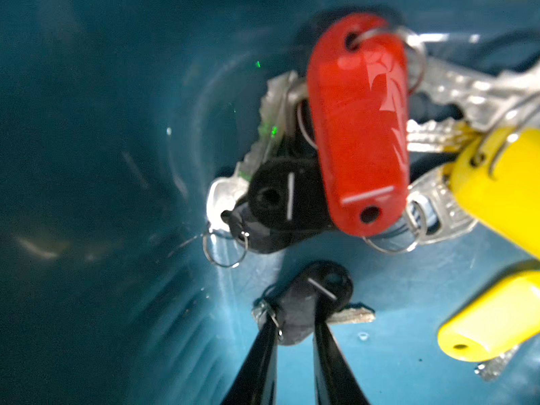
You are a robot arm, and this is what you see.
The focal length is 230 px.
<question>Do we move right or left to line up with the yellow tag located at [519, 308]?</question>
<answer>right</answer>
